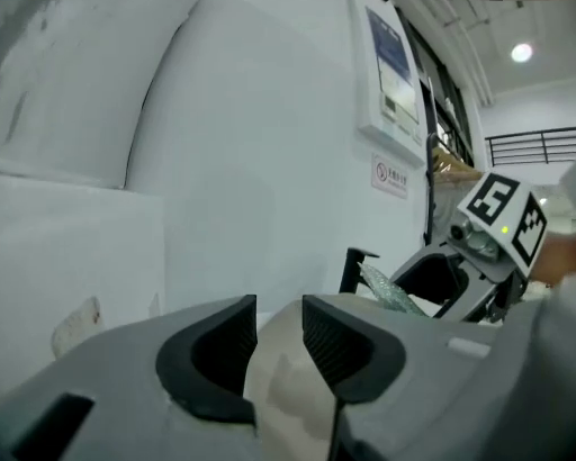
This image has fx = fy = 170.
distance from camera to pixel (134, 181)? -> Pixel (134, 181) lies at roughly 246 millimetres from the camera.
distance from camera to pixel (407, 273)? -> Pixel (407, 273) lies at roughly 195 millimetres from the camera.
distance from camera to pixel (230, 175)? -> Pixel (230, 175) lies at roughly 331 millimetres from the camera.
distance from camera to pixel (192, 127)? -> Pixel (192, 127) lies at roughly 281 millimetres from the camera.
